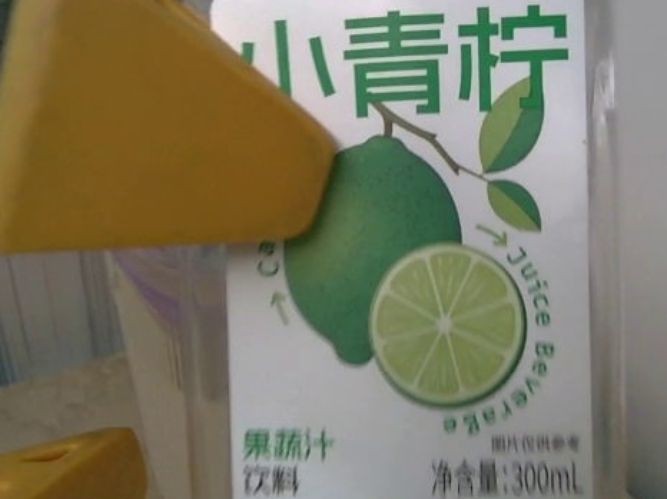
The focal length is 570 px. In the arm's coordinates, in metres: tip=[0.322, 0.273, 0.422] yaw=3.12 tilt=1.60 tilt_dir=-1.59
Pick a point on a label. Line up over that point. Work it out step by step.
Label: pixel (411, 368)
Spot straight below the gripper: (414, 457)
Gap right in the picture ≈ -0.004 m
Gap up in the picture ≈ -0.006 m (measured in the arm's xy plane; from this camera angle, the point appears above the landing spot)
Picture right, in the arm's axes = (cos(yaw), sin(yaw)) = (cos(3.12), sin(3.12)) = (-1.000, 0.022)
Picture up, in the arm's axes = (-sin(yaw), cos(yaw)) = (-0.022, -1.000)
Move = gap right * picture right + gap up * picture up = -0.004 * (-1.000, 0.022) + (-0.006) * (-0.022, -1.000) = (0.004, 0.006) m
Goal = tip + move = (0.322, 0.273) + (0.004, 0.006) = (0.326, 0.279) m
Distance to move = sqrt(0.004^2 + 0.006^2) = 0.007 m
Lined up to begin with (within 0.02 m)? 0.007 < 0.02, so yes
